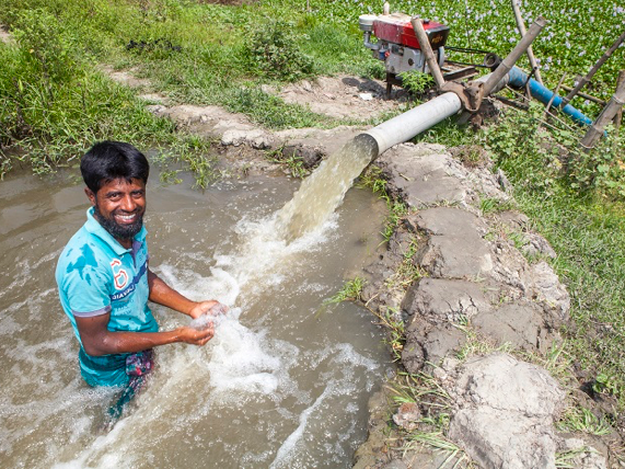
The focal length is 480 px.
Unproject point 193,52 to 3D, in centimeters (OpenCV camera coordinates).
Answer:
(-199, -305, 809)

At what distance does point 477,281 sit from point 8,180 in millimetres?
4829

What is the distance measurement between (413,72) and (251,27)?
320 cm

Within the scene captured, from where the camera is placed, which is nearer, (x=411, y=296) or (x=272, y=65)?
(x=411, y=296)

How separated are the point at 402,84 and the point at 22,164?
496 cm

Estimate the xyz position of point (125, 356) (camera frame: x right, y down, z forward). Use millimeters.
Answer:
(-1018, 664, 2639)

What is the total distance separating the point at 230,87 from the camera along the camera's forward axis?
7.10 metres

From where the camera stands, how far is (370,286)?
12.2ft

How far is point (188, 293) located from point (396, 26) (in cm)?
480

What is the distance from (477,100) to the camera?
222 inches

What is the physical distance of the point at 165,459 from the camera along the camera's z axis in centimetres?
264

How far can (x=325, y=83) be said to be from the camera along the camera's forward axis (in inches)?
305

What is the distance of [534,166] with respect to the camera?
16.6ft

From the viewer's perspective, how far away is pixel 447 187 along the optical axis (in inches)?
171

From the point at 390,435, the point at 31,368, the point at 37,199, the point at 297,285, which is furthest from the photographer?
the point at 37,199

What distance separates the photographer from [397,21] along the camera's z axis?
21.9 feet

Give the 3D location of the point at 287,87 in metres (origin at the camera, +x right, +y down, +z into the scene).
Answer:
(-0.38, -2.25, 7.35)

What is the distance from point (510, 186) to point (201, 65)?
5.20 metres

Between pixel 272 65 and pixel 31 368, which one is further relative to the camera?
pixel 272 65

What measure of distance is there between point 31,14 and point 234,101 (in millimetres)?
2453

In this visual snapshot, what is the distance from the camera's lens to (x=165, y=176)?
17.2ft

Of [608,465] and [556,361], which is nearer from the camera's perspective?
[608,465]

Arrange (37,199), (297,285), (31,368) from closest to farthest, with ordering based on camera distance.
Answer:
(31,368), (297,285), (37,199)
